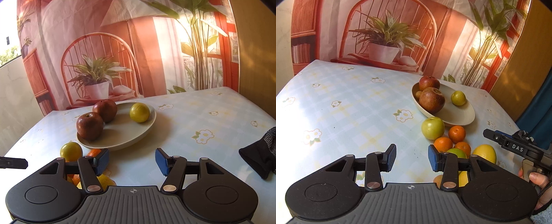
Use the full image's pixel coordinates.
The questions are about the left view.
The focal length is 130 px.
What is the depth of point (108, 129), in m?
0.323
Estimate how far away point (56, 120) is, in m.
0.493
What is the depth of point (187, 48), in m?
0.454
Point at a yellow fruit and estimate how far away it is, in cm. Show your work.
Location: (139, 112)
Endpoints: (130, 109), (150, 116)
Size in the image = sqrt((150 - 130)^2 + (116 - 109)^2) = 21 px
Real size ≈ 4.8 cm
Depth = focal length * real size / size in the image = 130 * 4.8 / 21 = 29.7 cm
